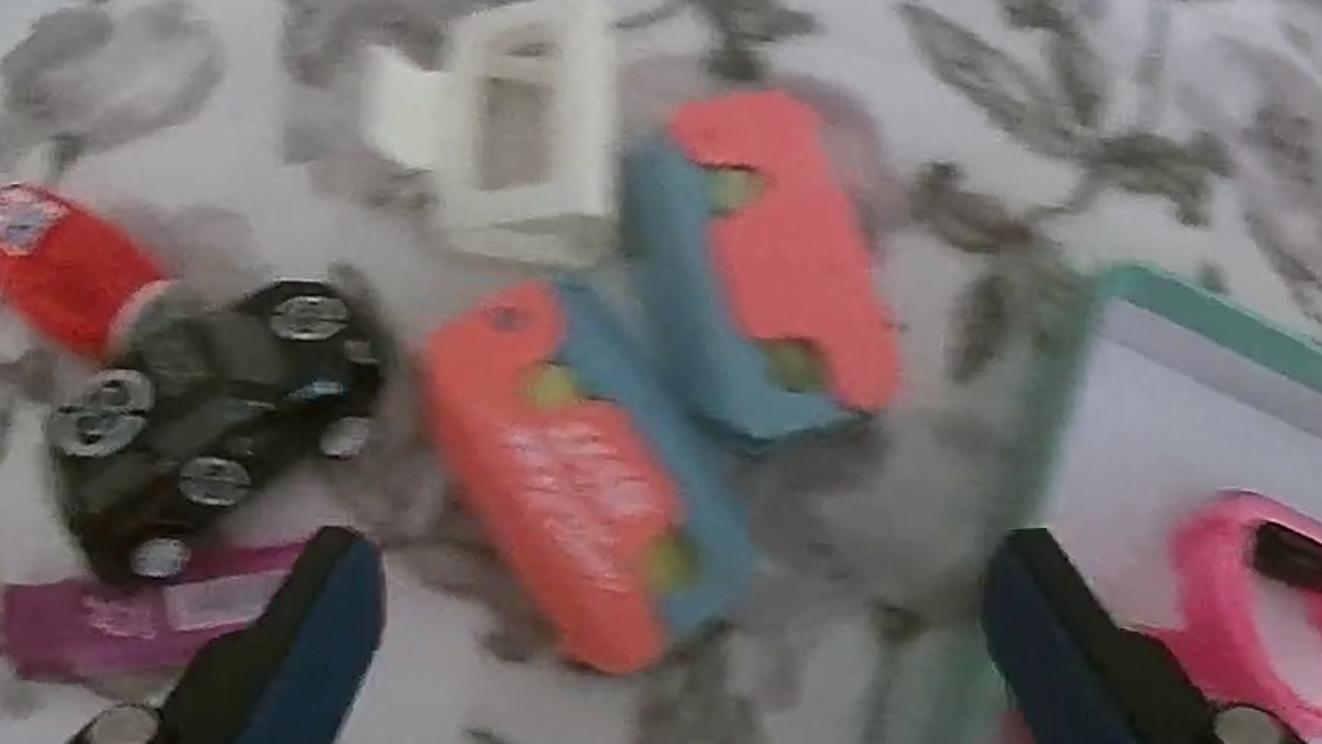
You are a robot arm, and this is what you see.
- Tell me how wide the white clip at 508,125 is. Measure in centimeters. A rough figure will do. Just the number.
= 5
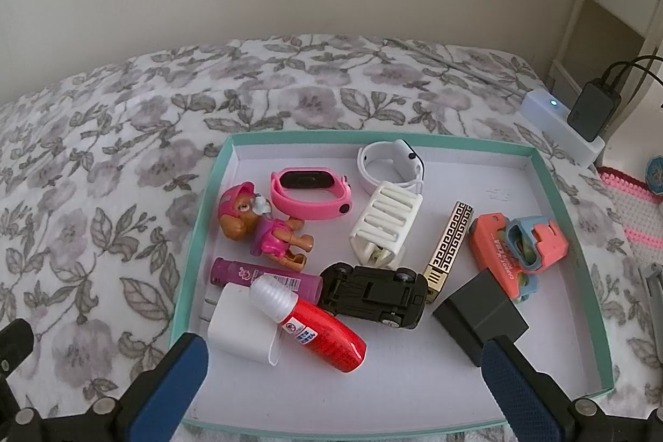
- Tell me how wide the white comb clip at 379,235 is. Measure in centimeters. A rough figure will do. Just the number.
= 3
